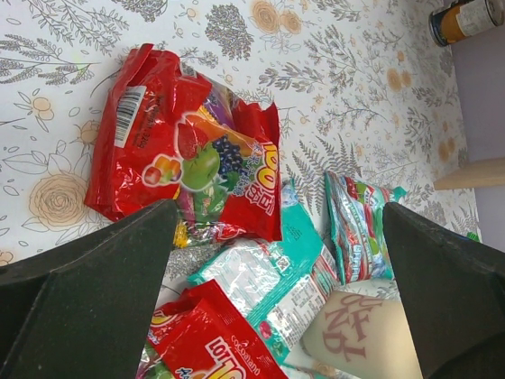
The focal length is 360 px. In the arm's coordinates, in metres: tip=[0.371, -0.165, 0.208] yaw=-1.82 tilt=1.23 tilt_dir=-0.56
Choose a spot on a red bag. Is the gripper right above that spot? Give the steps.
Red bag: pixel (163, 148)
Going straight down, the gripper lands at: (129, 227)
Error right in the image ≈ -0.002 m
Error up in the image ≈ 0.053 m
Image right, in the arm's axes = (cos(yaw), sin(yaw)) = (cos(-1.82), sin(-1.82)) = (-0.247, -0.969)
Image up, in the arm's axes = (-sin(yaw), cos(yaw)) = (0.969, -0.247)
Move = error right × image right + error up × image up = -0.002 × (-0.247, -0.969) + 0.053 × (0.969, -0.247) = (0.052, -0.011) m
New position = tip + move = (0.371, -0.165) + (0.052, -0.011) = (0.423, -0.176) m
Length of the move = √(0.052² + (-0.011)²) = 0.053 m
Lined up (within 0.02 m)? 0.053 ≥ 0.02, so no
